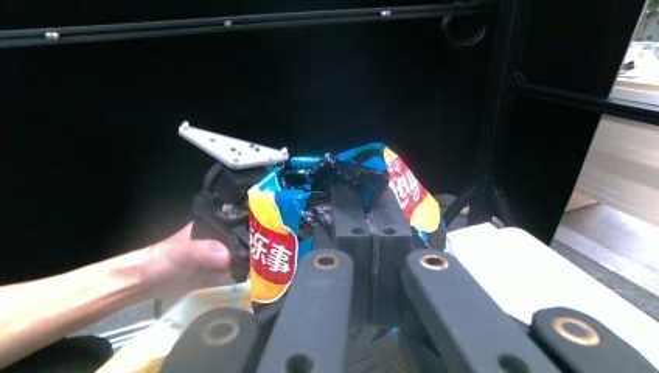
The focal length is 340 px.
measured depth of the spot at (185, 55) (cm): 108.1
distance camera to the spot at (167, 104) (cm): 111.9
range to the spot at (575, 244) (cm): 158.9
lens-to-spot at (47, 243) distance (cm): 117.6
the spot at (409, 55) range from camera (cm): 131.0
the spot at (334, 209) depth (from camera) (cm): 9.4
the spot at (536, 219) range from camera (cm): 135.4
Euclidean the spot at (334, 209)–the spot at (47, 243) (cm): 147.9
